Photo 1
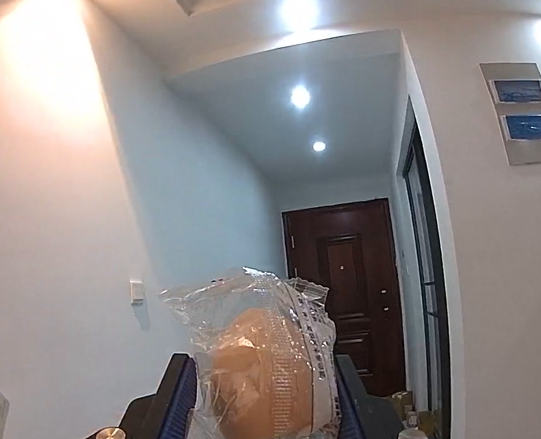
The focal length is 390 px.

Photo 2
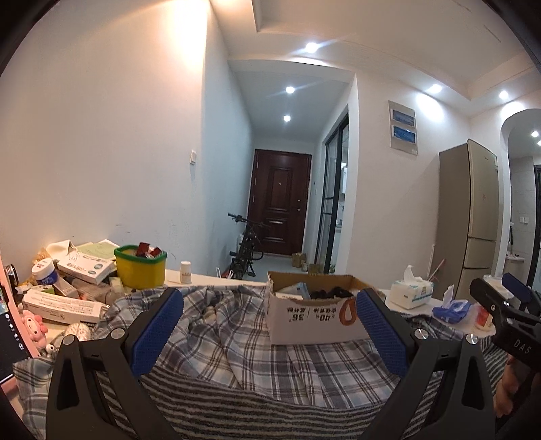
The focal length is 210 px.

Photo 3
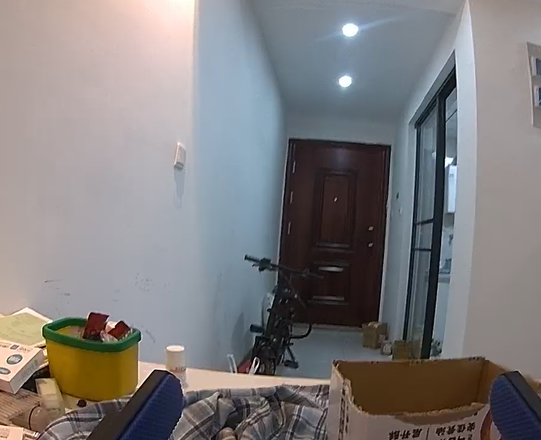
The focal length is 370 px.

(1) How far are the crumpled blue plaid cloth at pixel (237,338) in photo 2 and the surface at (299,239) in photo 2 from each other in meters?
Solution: 4.04 meters
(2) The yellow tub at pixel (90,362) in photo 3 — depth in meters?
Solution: 0.41 meters
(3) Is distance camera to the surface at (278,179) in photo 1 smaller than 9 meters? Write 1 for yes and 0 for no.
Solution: 1
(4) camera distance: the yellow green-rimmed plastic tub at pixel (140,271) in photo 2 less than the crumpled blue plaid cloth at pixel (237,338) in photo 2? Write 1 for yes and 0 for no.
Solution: 0
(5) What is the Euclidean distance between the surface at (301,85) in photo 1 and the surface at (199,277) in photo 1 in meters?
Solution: 1.29 meters
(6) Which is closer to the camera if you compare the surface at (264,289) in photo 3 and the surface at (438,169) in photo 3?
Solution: the surface at (438,169) in photo 3
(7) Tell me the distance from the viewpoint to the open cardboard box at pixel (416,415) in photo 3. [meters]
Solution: 0.25 meters
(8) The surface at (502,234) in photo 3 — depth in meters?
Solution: 1.44 meters
